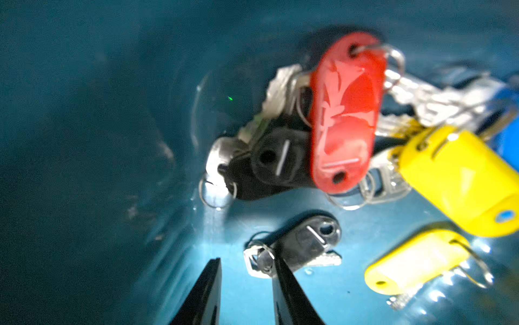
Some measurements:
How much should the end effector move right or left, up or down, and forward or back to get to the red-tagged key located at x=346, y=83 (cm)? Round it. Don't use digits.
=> Right three centimetres, up eight centimetres, back one centimetre
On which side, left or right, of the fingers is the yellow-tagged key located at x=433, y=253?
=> Right
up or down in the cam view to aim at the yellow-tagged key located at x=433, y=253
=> Up
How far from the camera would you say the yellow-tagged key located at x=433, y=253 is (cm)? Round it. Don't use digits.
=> Nine centimetres
